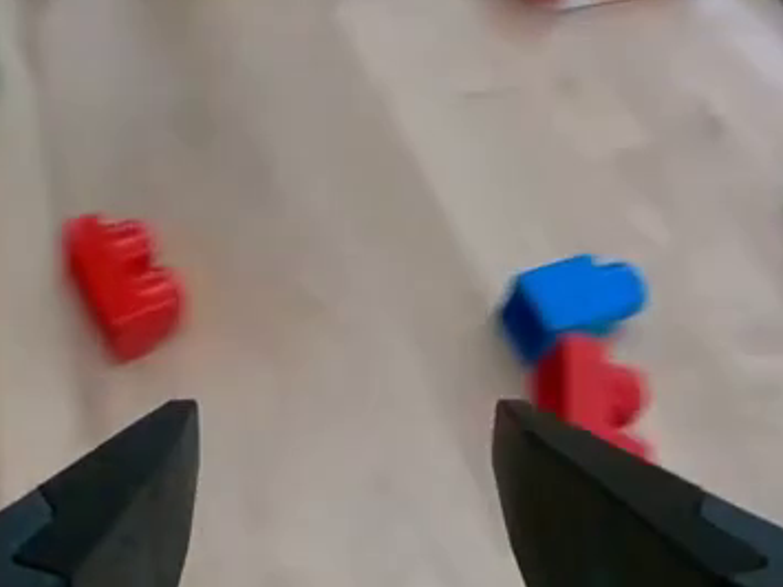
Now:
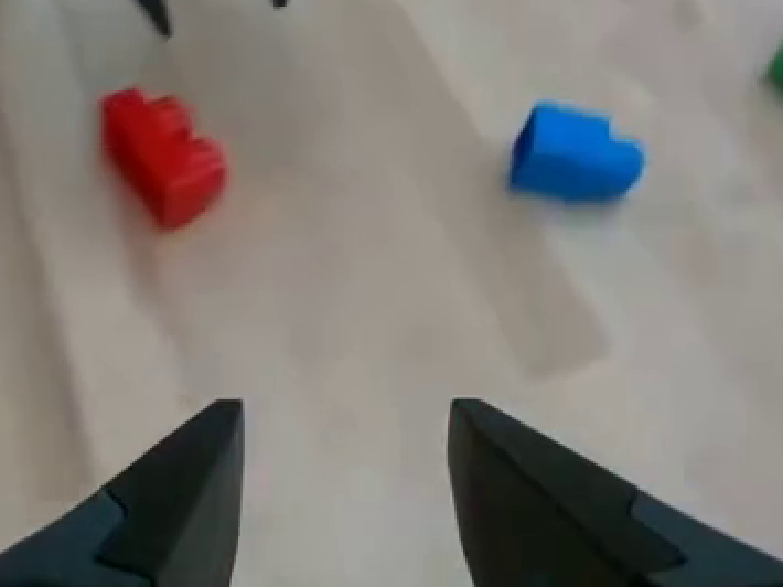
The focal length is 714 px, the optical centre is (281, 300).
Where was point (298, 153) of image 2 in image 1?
[271, 278]
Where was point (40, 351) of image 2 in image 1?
out of view
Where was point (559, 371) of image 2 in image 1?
hidden
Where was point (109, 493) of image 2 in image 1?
on the gripper
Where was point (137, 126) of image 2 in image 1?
[92, 254]
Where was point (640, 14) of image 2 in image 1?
[658, 128]
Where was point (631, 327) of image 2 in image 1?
hidden
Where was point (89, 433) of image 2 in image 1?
out of view
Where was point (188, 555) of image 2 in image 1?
on the gripper
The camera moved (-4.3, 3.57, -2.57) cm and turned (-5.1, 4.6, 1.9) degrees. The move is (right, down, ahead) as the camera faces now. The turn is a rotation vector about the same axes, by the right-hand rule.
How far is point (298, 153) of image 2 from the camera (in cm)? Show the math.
Same point in image 1: (271, 278)
Lens distortion: small
Corrected for the turn = (271, 278) rotated by (5.1, -4.6, -1.9) degrees = (211, 215)
Disparity in x = 211 − 298 = -87 px
Pixels from centre = 211 − 281 = -70 px
Depth = (focal length × move right − pixels from centre × move ahead) / disparity = (714 × (-4.3) − (-70) × (-2.57)) / (-87) = (-3070.2 − 179.9) / (-87) = -3250.1 / (-87) = 37.4 cm
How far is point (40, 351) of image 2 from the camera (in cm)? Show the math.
Same point in image 1: out of view, so can't triangulate
Depth by eye ≈ 31.0 cm
